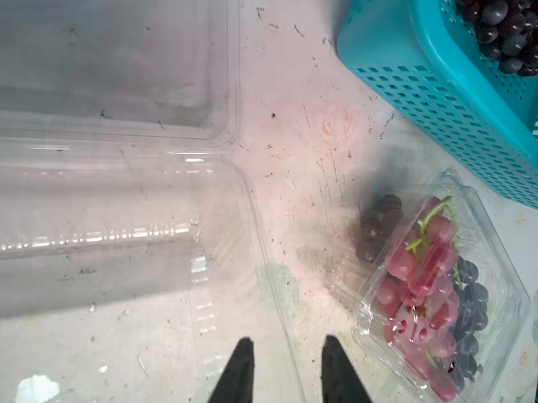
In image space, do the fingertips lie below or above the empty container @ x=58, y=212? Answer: below
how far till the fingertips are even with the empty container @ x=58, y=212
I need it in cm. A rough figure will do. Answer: 7 cm
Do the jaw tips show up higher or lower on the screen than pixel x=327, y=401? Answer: higher
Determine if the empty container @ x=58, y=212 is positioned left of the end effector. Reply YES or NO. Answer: YES
